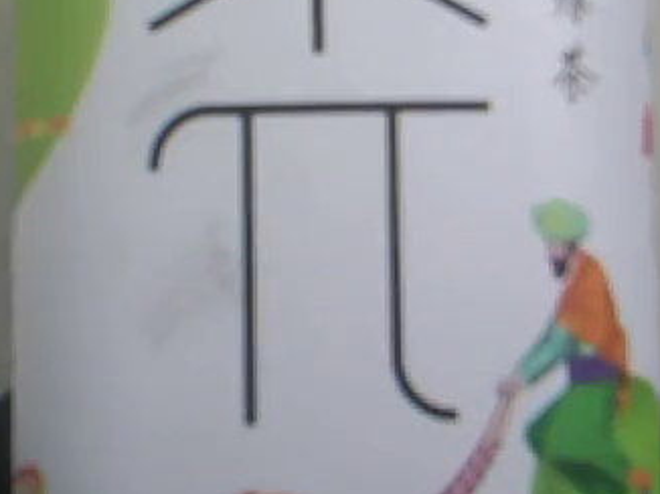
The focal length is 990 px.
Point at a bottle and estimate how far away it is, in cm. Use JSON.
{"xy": [339, 426], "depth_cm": 7.7}
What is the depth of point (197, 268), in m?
0.079
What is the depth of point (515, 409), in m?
0.079
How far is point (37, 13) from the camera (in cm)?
8.6
